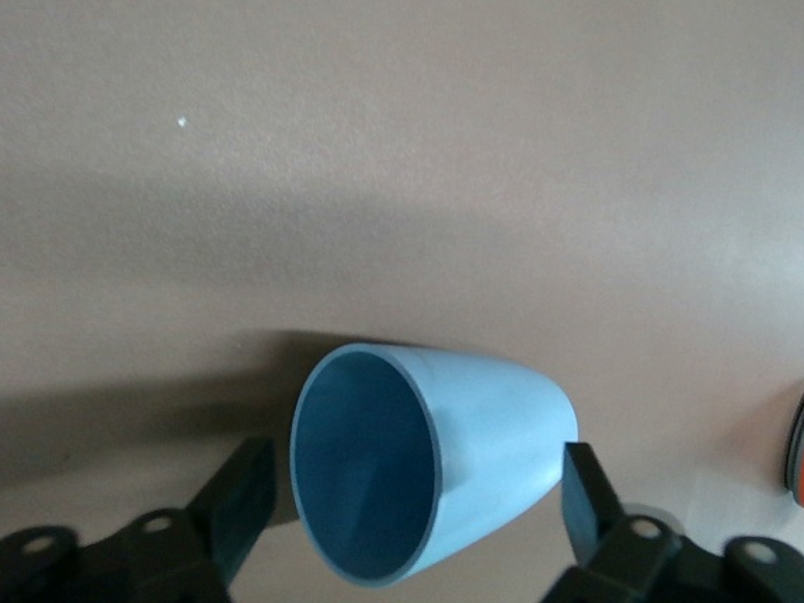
Q: How far is the cup seen at (420, 463) from where the fingertips are?
A. 0.074 meters
B. 0.243 meters
C. 0.134 meters
D. 0.041 meters
A: A.
